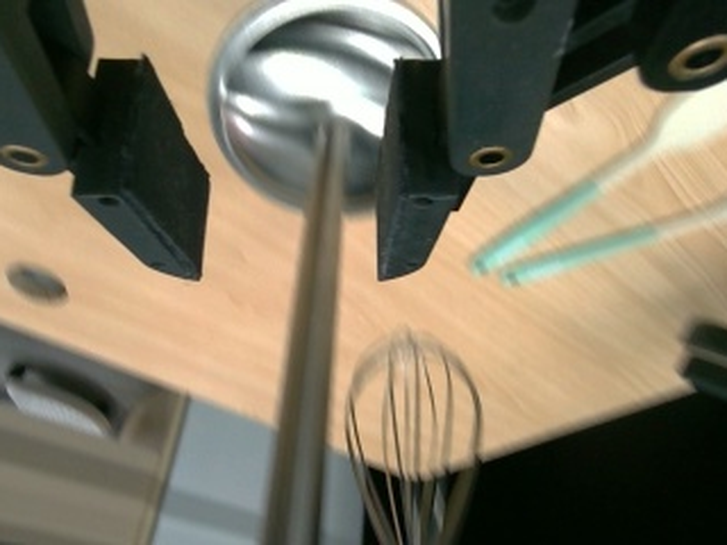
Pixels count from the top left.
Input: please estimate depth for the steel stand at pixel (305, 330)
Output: ~185 mm
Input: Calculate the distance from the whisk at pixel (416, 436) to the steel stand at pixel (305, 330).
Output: ~479 mm
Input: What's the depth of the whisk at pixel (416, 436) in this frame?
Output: ~618 mm
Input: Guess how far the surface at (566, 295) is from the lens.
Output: ~407 mm
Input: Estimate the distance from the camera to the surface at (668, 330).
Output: ~439 mm
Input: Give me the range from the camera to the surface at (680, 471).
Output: ~1307 mm
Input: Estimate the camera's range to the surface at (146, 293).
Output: ~414 mm
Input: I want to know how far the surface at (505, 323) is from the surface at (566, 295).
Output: ~56 mm
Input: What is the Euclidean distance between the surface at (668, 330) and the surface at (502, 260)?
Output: ~187 mm
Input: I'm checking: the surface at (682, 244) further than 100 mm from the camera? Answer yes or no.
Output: yes
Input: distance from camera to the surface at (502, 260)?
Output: ~365 mm
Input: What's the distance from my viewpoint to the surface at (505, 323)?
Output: ~437 mm
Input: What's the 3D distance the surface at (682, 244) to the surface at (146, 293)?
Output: ~417 mm
